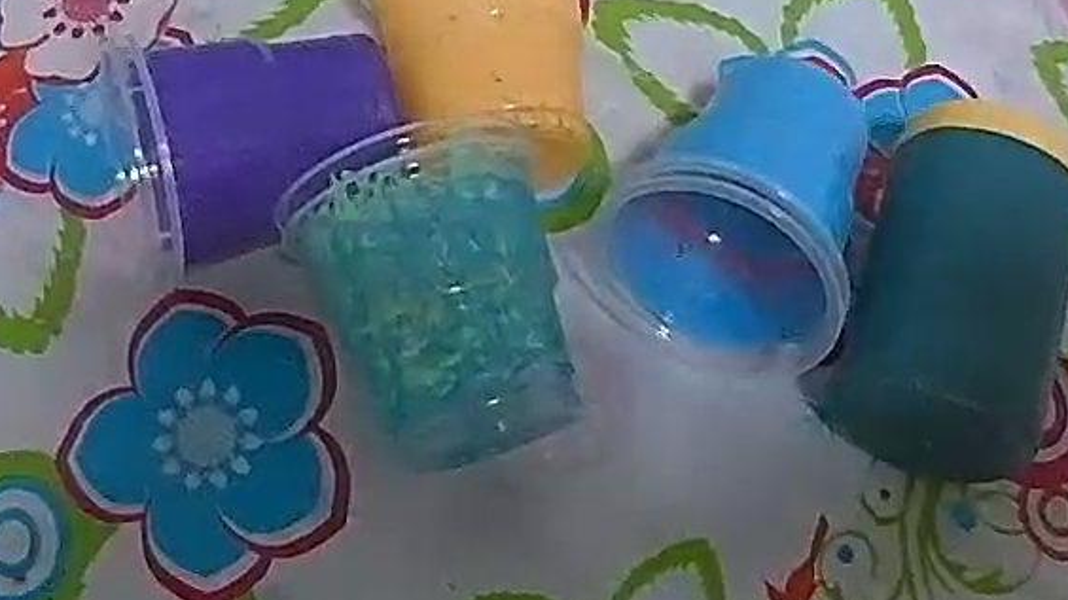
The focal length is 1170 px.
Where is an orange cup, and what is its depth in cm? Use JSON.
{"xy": [480, 27], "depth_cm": 34.1}
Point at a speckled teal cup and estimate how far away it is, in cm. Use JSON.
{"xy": [453, 303], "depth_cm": 29.6}
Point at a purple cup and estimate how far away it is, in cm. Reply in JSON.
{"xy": [264, 139], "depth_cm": 31.5}
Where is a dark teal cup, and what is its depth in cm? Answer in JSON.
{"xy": [955, 303], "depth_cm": 31.1}
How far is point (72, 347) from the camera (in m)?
0.345
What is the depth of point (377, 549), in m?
0.322
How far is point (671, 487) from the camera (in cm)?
33.5
